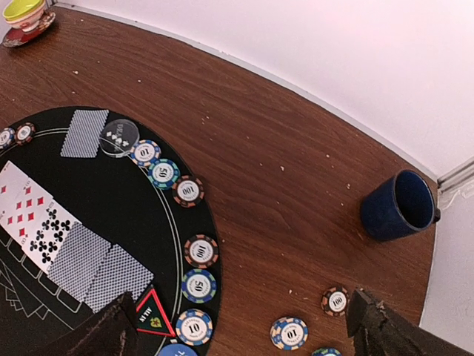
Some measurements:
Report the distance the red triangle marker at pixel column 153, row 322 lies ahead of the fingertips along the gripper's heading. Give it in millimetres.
The red triangle marker at pixel column 153, row 322: 91 mm.
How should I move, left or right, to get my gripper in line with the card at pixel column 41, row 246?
Easy: left.
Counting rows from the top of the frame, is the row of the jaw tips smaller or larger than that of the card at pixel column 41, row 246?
The row number is larger for the jaw tips.
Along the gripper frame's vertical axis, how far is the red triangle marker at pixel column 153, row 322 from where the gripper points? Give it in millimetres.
The gripper should go 161 mm down.
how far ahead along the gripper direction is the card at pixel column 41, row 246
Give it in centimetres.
12 cm ahead.
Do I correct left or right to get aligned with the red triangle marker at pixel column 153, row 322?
Left.
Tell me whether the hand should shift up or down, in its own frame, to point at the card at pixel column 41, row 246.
Move down.
